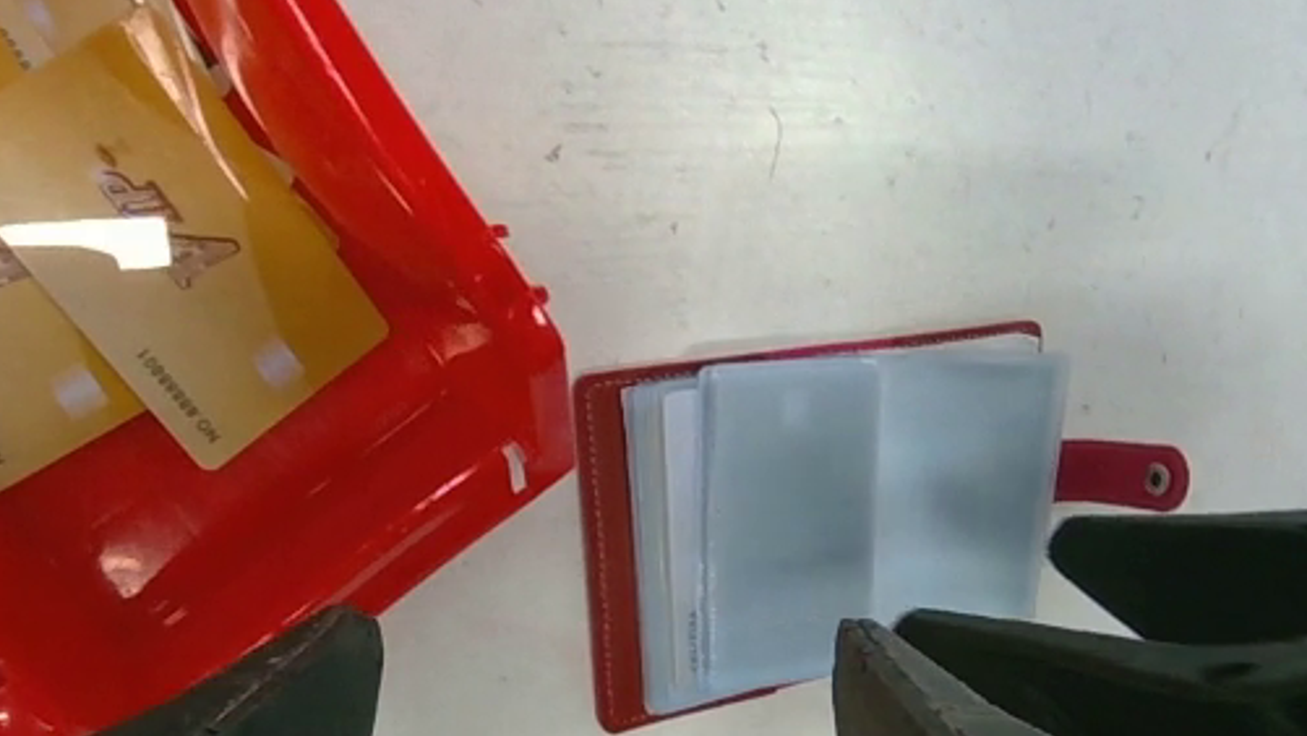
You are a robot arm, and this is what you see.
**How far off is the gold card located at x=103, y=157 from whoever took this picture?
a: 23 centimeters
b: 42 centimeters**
a

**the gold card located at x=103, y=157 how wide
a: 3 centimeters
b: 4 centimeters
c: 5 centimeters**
c

